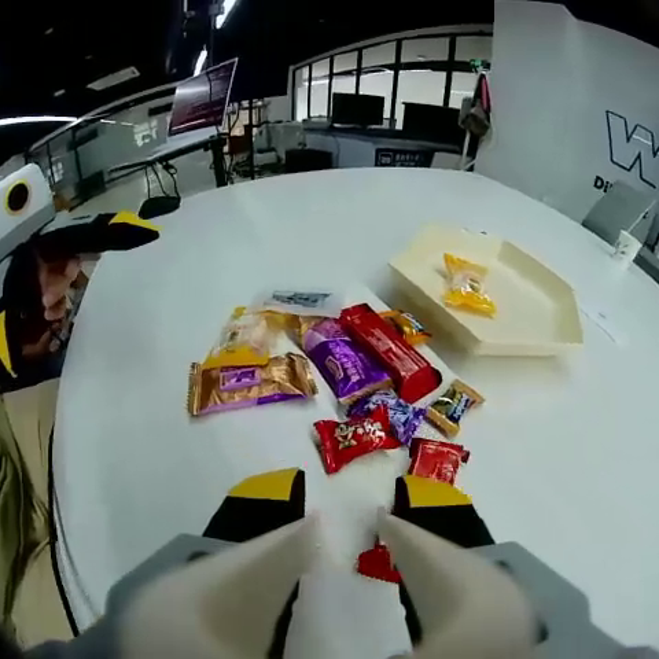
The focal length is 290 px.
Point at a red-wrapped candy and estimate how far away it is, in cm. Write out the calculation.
Location: (346, 440)
Edges: (320, 449), (389, 422)
Size in the image = √((389 − 320)² + (449 − 422)²) = 74 px
Physical size ≈ 4.1 cm
Depth = focal length × physical size ÷ size in the image = 290 × 4.1 ÷ 74 = 16.1 cm
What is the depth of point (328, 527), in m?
0.127
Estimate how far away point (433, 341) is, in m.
0.226
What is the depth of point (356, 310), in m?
0.231
